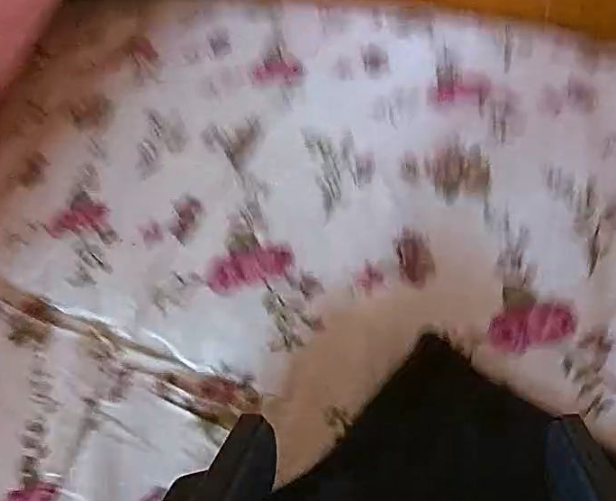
The pants @ x=430, y=456 closer than 10 in to the lens?
Answer: Yes
Is it the point at x=26, y=259 or the point at x=531, y=357 that's farther from the camera?
Answer: The point at x=26, y=259
Is the point at x=463, y=161 less than 4 in from the camera?
Answer: No
